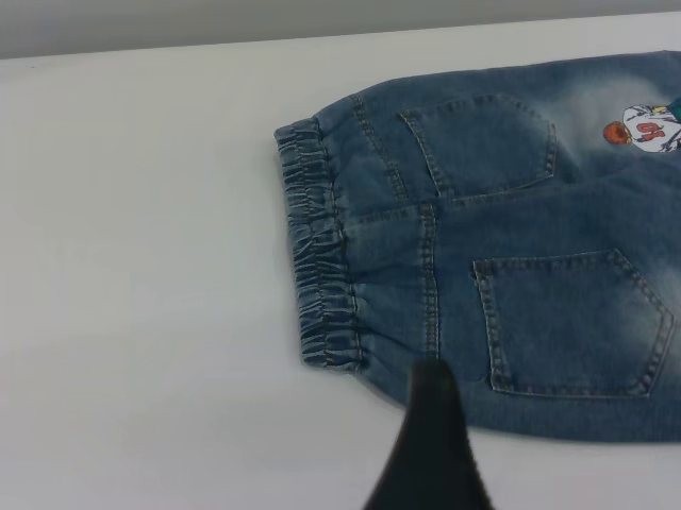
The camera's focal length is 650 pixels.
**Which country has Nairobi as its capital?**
Kenya

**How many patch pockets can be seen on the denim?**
Two patch pockets can be seen.

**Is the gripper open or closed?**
It looks closed.

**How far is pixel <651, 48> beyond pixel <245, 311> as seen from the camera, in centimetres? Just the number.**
21.3

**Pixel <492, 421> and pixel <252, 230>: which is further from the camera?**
pixel <252, 230>

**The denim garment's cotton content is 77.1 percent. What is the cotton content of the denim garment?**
77.1 percent

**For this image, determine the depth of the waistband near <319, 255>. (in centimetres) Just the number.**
51.8

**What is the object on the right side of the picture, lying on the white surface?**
It is a pair of blue denim pants with an elastic waist.

